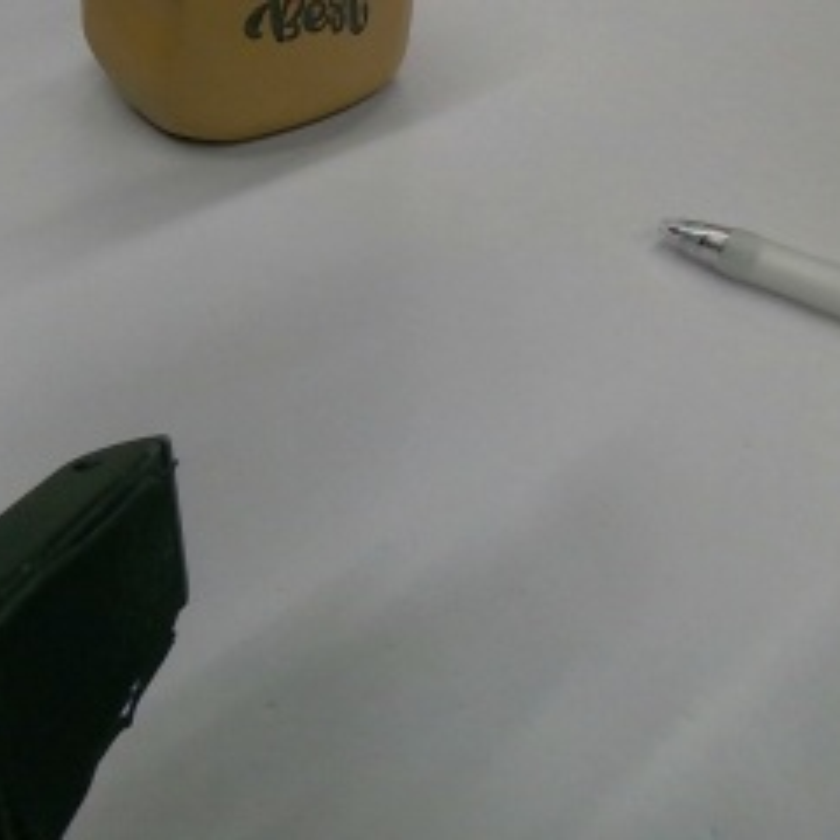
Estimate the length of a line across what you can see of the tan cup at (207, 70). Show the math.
Actual size ≈ 7.3 cm
Opposite edges: (106, 70), (393, 70)
Size in pixels = 393 - 106 = 287 px
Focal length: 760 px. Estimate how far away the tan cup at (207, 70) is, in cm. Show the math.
Depth = focal length * actual size / size in pixels = 760 * 7.3 / 287 = 19.3 cm
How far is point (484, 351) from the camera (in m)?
0.17
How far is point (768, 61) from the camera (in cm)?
25.0
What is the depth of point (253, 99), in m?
0.18
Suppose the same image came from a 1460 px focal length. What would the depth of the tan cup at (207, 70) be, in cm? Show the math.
Depth = focal length * actual size / size in pixels = 1460 * 7.3 / 287 = 37.1 cm
